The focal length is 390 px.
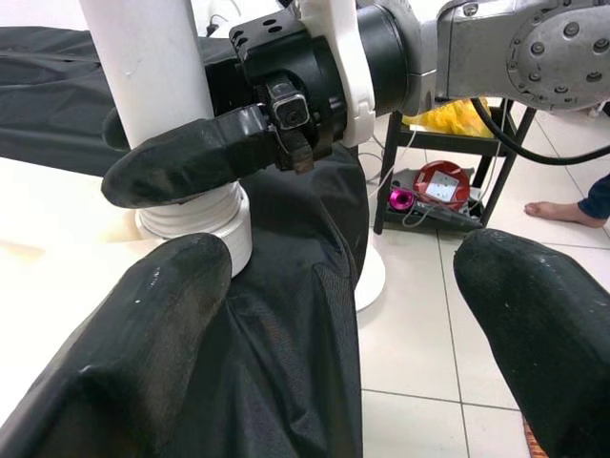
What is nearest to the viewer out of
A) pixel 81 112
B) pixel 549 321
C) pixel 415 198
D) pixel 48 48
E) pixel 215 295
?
pixel 549 321

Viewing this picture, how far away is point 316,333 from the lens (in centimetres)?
17.9

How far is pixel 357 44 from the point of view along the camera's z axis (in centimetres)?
14.0

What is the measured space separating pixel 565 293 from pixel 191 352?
0.221ft

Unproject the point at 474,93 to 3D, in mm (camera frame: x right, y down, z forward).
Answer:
(75, -64, 177)

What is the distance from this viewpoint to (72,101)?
0.322m

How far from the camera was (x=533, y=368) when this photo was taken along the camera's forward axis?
2.83 inches

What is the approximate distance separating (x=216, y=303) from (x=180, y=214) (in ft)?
0.263

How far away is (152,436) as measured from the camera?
0.062 meters

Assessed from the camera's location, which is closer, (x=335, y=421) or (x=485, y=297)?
(x=485, y=297)

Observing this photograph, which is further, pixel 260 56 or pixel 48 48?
pixel 48 48

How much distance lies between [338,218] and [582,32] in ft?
0.483

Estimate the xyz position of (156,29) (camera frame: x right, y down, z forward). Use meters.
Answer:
(-0.052, -0.068, 0.127)

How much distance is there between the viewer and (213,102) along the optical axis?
6.62 inches

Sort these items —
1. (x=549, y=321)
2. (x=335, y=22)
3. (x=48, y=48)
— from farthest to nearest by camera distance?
(x=48, y=48) > (x=335, y=22) > (x=549, y=321)

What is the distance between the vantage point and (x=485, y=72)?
16.8 cm

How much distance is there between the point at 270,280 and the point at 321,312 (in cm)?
3.1

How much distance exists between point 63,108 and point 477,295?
13.78 inches

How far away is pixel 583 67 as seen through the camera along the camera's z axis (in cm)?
15.5

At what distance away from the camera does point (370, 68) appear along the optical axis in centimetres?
15.7

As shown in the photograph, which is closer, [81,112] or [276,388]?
[276,388]

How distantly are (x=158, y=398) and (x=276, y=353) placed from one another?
0.360 ft

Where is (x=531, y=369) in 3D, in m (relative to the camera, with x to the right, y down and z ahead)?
(0.041, 0.026, 0.072)
